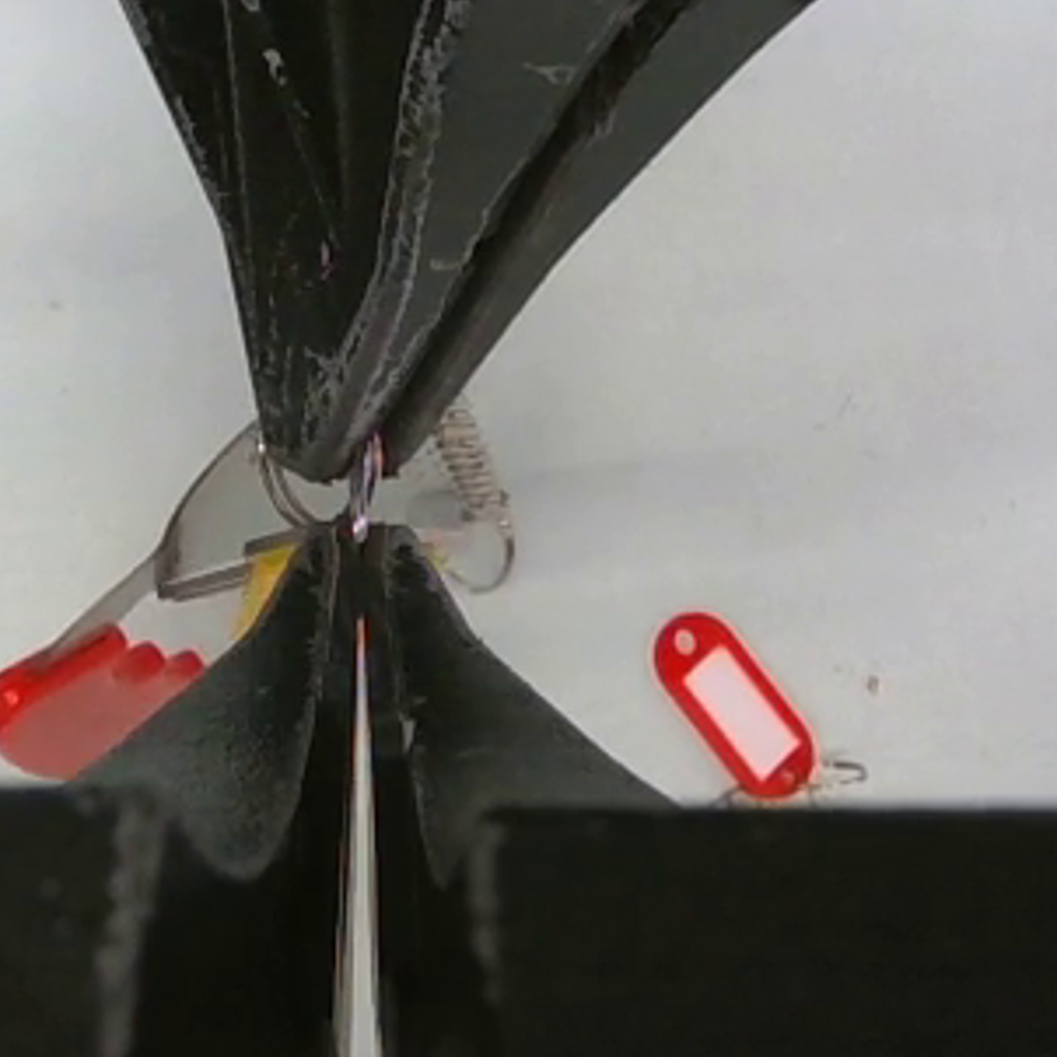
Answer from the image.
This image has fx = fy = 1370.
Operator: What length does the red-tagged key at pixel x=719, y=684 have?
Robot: The maximum extent of the red-tagged key at pixel x=719, y=684 is roughly 0.048 metres.
